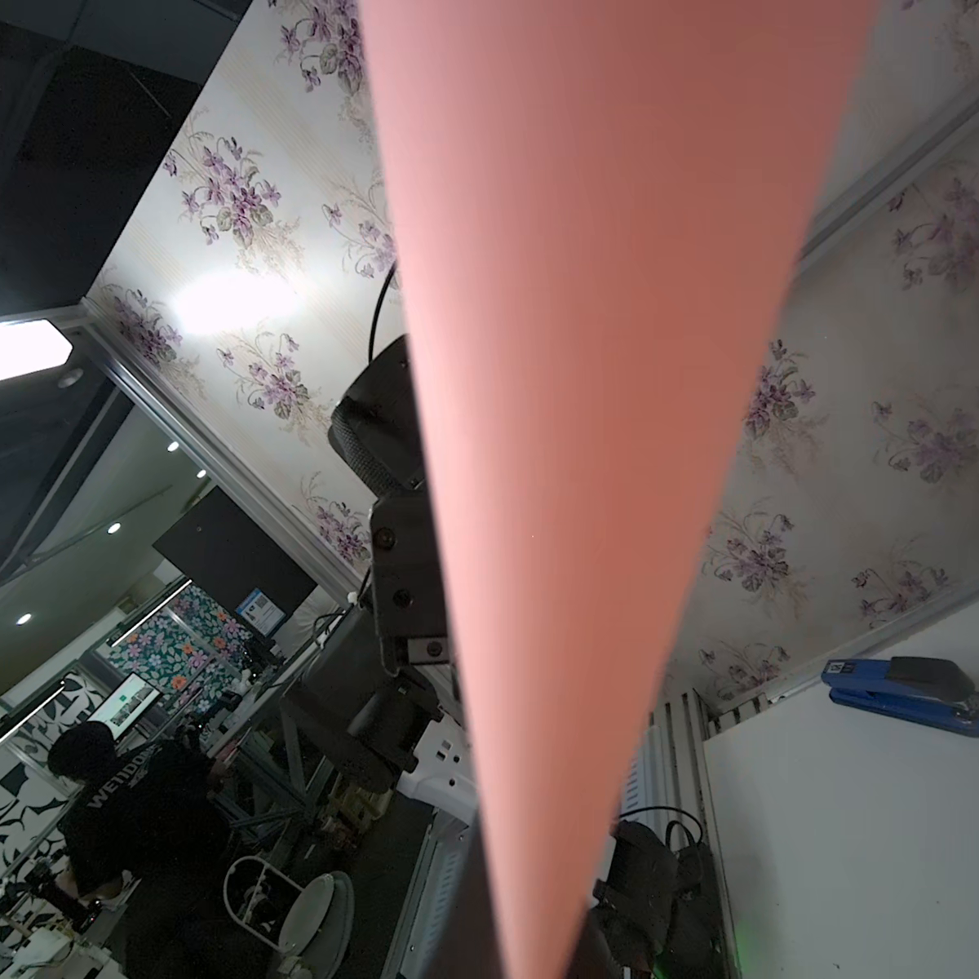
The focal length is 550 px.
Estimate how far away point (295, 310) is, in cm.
68.7
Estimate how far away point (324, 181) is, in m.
0.624
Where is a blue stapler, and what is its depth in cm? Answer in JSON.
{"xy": [911, 688], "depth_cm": 51.7}
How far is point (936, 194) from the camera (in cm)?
53.5
